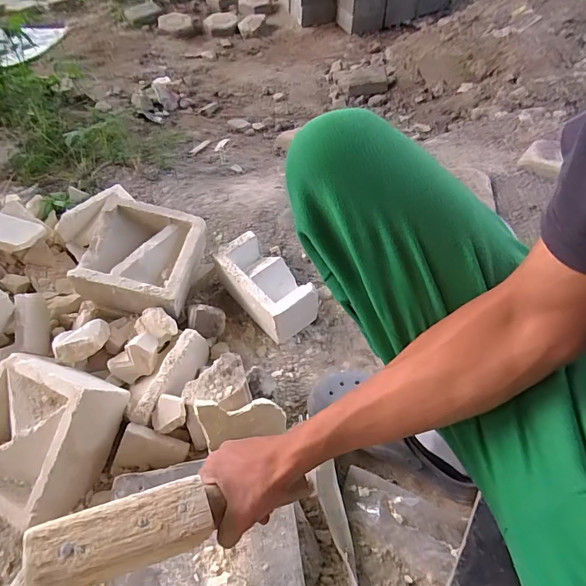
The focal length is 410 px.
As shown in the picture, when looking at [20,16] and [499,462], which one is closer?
[499,462]

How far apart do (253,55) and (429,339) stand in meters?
2.193

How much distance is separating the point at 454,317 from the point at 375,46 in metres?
2.192

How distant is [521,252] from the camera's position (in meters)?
0.391

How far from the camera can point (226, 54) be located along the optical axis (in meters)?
2.088

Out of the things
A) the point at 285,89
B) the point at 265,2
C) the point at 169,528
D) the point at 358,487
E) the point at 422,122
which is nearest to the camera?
the point at 169,528

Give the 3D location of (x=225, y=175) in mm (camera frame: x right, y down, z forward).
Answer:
(-211, -365, 1239)

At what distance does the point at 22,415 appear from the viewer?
1.925 feet

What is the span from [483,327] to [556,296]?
0.057 metres

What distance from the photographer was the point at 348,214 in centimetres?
38.1

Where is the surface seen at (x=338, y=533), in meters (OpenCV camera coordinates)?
(0.059, 0.320, 0.554)

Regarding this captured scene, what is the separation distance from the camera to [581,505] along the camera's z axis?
30.5cm

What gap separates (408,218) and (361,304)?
95 mm

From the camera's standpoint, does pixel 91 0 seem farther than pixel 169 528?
Yes

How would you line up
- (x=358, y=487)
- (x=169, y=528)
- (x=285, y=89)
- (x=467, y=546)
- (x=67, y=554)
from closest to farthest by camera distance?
(x=67, y=554), (x=169, y=528), (x=467, y=546), (x=358, y=487), (x=285, y=89)

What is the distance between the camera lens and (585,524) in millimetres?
299

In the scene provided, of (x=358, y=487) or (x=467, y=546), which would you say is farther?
(x=358, y=487)

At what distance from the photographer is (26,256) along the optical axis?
2.789 ft

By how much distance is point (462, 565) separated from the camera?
0.447 metres

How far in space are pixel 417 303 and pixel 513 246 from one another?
10.3cm

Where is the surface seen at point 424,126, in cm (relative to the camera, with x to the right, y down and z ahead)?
(46.5, -59.8, 147.6)

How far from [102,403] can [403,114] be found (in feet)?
4.903

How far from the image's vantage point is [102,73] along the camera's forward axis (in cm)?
176.7
